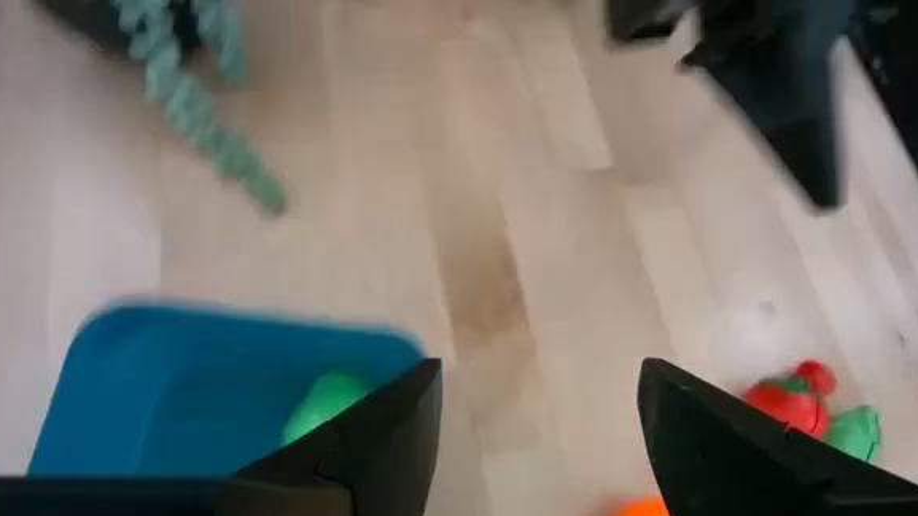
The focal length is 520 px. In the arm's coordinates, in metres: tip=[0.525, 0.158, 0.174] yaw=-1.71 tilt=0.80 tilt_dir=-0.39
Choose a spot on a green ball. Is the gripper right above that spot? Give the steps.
Green ball: at (338, 389)
Going straight down, the gripper lands at: (435, 462)
Gap right in the image: about -0.049 m
Gap up in the image: about 0.025 m
Image right, in the arm's axes = (cos(yaw), sin(yaw)) = (cos(-1.71), sin(-1.71)) = (-0.139, -0.990)
Image up, in the arm's axes = (-sin(yaw), cos(yaw)) = (0.990, -0.139)
Move = gap right * image right + gap up * image up = -0.049 * (-0.139, -0.990) + 0.025 * (0.990, -0.139) = (0.032, 0.045) m
Target = tip + move = (0.525, 0.158) + (0.032, 0.045) = (0.557, 0.203) m
Distance to move = sqrt(0.032^2 + 0.045^2) = 0.055 m
Lined up (within 0.02 m)? 0.055 >= 0.02, so no
